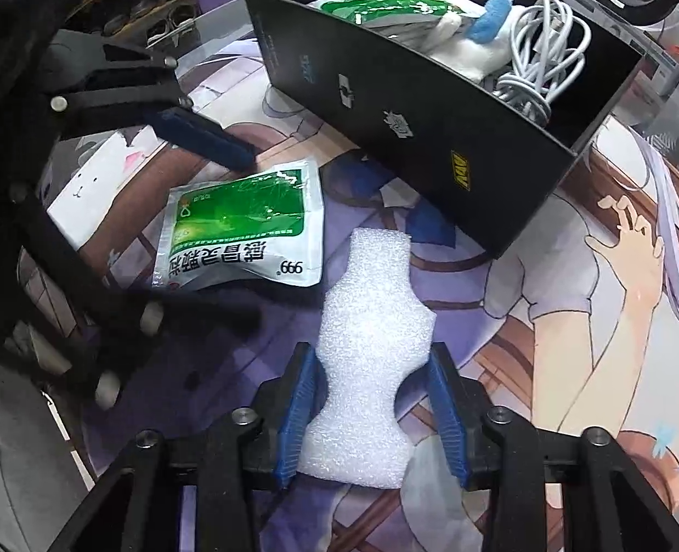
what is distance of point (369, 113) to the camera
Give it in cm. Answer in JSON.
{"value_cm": 12.8}
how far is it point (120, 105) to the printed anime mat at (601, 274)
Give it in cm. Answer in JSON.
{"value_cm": 20.8}
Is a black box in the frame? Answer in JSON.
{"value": true}
